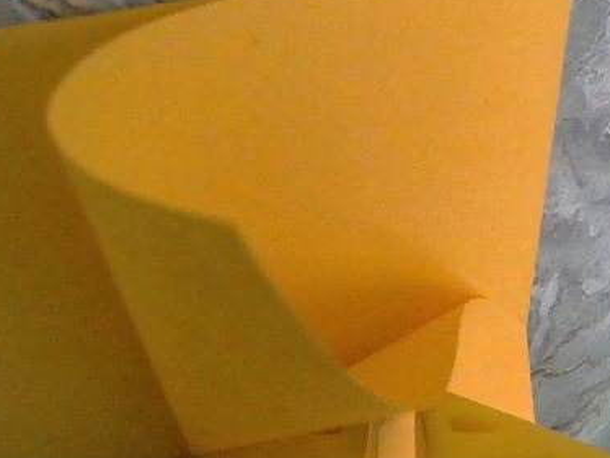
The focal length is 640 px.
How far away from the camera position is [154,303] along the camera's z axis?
0.063m

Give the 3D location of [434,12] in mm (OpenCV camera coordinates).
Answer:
(15, -25, 71)

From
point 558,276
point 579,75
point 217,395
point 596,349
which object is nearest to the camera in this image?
point 217,395

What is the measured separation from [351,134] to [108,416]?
1.49 inches

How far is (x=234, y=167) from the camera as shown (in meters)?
0.064

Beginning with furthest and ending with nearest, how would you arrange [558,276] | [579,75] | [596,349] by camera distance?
[596,349], [558,276], [579,75]

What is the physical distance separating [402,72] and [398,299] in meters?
0.032

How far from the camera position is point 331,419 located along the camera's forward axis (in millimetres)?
83

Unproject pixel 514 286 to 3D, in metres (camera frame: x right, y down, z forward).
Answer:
(0.036, 0.010, 0.108)

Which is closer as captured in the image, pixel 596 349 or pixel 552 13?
pixel 552 13

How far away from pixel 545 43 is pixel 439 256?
0.112 feet

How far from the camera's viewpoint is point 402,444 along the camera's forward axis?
0.091m

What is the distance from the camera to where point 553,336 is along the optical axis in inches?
5.06

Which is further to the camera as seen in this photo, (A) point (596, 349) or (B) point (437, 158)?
(A) point (596, 349)

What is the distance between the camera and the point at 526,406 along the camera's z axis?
0.126m

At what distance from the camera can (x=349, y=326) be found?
3.35 inches

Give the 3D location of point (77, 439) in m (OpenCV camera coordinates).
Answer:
(-0.021, 0.020, 0.065)

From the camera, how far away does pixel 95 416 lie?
65 mm

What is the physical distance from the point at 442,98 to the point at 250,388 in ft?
0.136

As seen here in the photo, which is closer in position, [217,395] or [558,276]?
[217,395]

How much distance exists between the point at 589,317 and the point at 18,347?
119 millimetres

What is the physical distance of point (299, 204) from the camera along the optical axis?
7.1 cm
